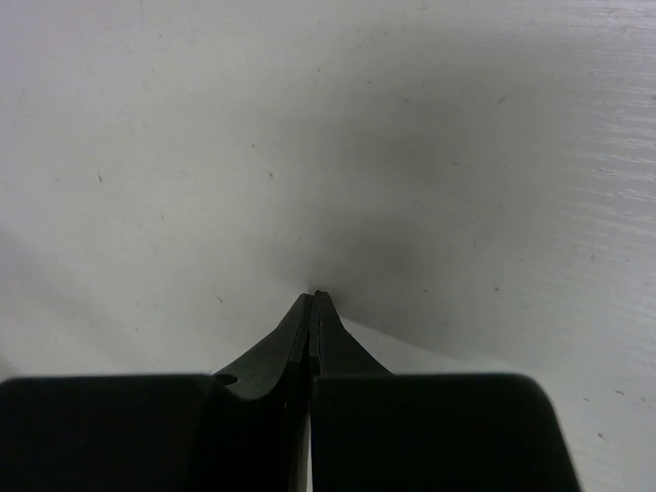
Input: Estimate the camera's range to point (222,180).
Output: 15.3 centimetres.
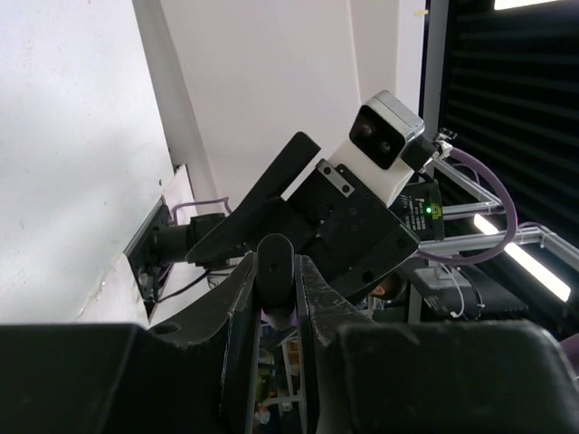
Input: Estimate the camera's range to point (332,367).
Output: 3.9 centimetres.
